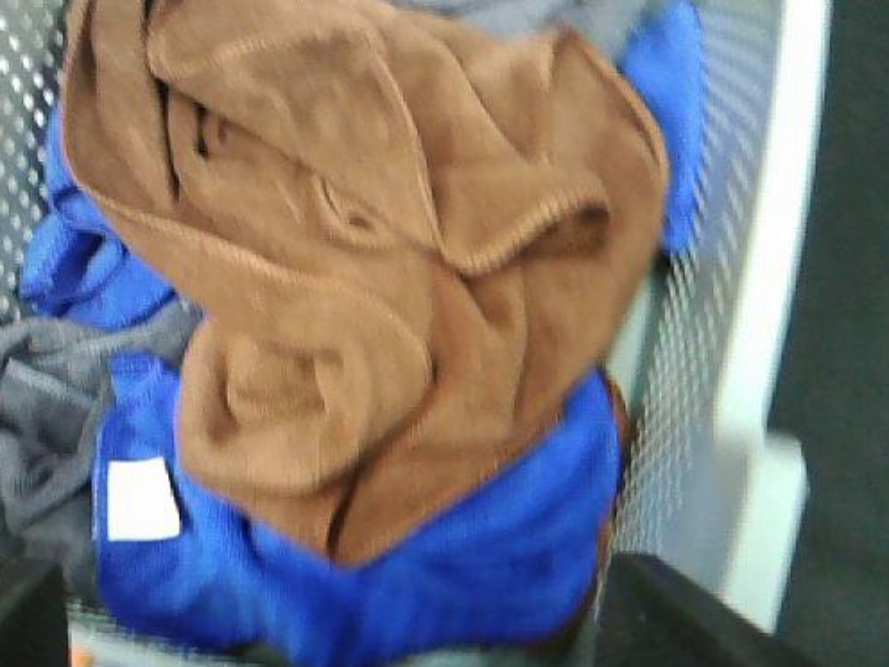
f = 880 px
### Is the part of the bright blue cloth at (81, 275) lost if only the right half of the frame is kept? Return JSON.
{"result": "yes"}

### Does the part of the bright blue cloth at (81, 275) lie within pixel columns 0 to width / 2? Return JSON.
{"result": "yes"}

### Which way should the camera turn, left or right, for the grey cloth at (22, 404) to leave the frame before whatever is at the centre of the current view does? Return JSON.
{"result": "right"}

